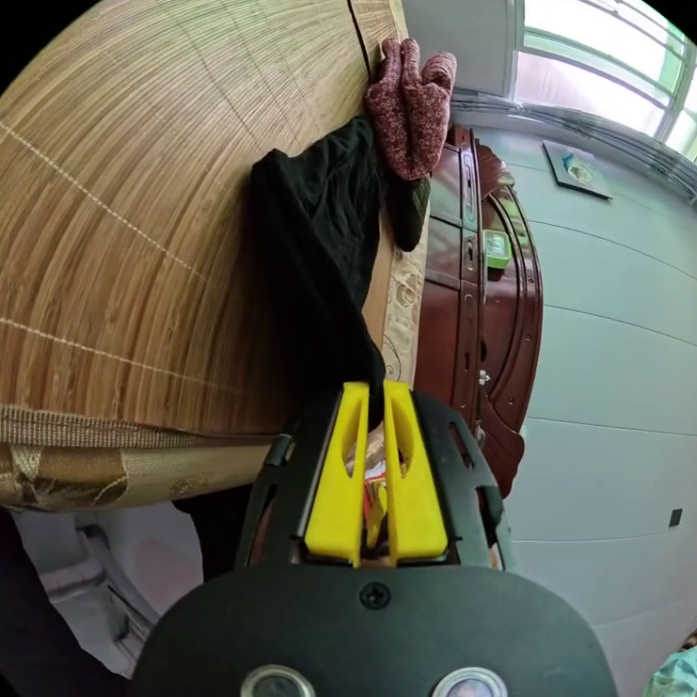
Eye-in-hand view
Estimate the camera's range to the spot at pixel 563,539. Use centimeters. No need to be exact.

roughly 83 cm

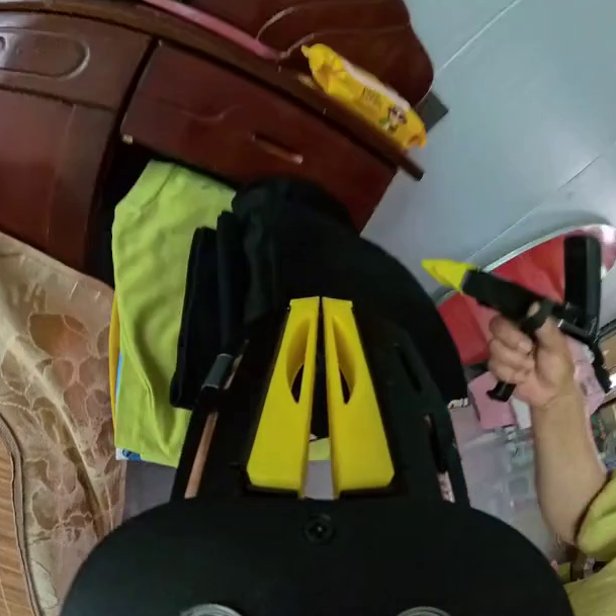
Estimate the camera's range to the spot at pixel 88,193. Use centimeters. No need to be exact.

roughly 27 cm

